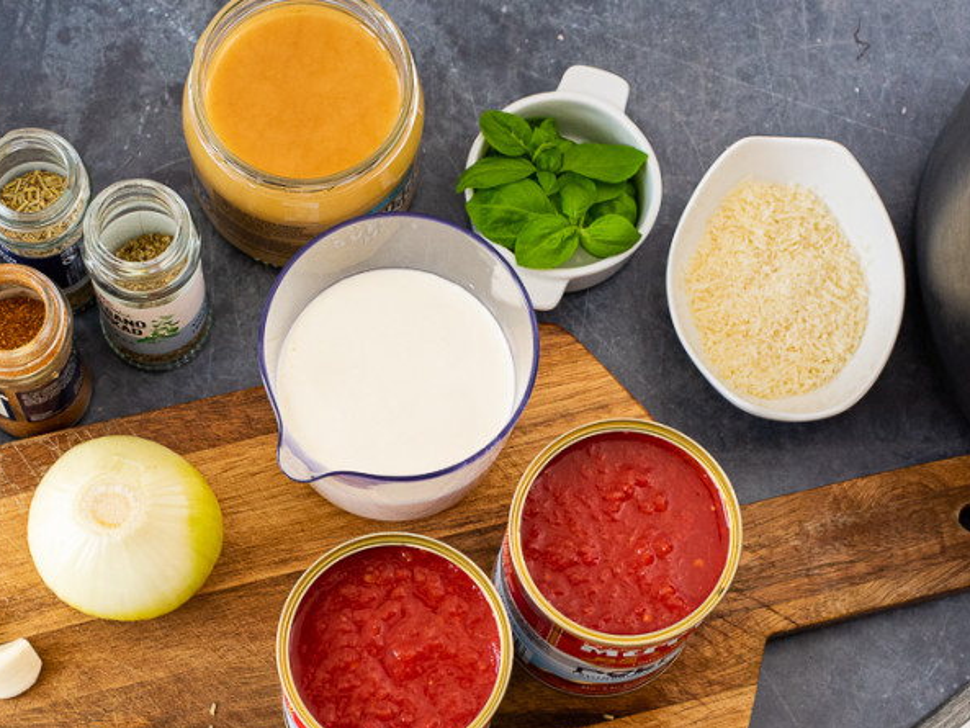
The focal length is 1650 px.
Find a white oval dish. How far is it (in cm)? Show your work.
Position in the image: (854, 223)
Edge pixels: (771, 139), (833, 413)
Span in the image = √((833 - 771)² + (413 - 139)²) = 281 px
Physical span ≈ 10.9 cm
Depth = focal length · physical span / span in the image = 1650 · 10.9 / 281 = 64.0 cm
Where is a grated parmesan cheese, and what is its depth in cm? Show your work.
Position in the image: (776, 292)
Edge pixels: (766, 182), (787, 396)
Span in the image = √((787 - 766)² + (396 - 182)²) = 215 px
Physical span ≈ 8.3 cm
Depth = focal length · physical span / span in the image = 1650 · 8.3 / 215 = 63.7 cm
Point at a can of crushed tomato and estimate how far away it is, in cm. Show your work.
Position in the image: (614, 555)
Edge pixels: (558, 687), (666, 427)
Span in the image = √((666 - 558)² + (687 - 427)²) = 282 px
Physical span ≈ 9.4 cm
Depth = focal length · physical span / span in the image = 1650 · 9.4 / 282 = 55.0 cm
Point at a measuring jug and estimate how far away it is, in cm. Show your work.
Position in the image: (416, 256)
Edge pixels: (377, 519), (416, 216)
Span in the image = √((416 - 377)² + (519 - 216)²) = 305 px
Physical span ≈ 10.8 cm
Depth = focal length · physical span / span in the image = 1650 · 10.8 / 305 = 58.4 cm
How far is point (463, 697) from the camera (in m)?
0.538
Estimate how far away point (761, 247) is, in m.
0.646
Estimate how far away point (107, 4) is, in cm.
67.0
